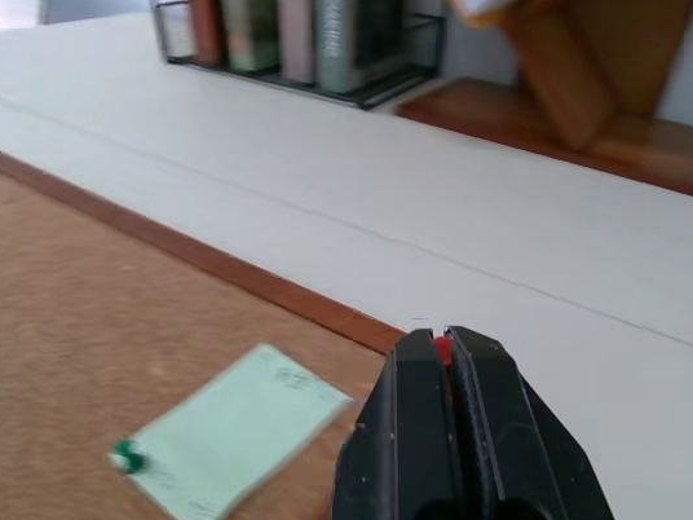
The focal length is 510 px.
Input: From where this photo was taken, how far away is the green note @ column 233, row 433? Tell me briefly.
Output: Close to 19.0 centimeters.
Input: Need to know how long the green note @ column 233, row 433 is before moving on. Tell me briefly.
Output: close to 7.5 centimeters
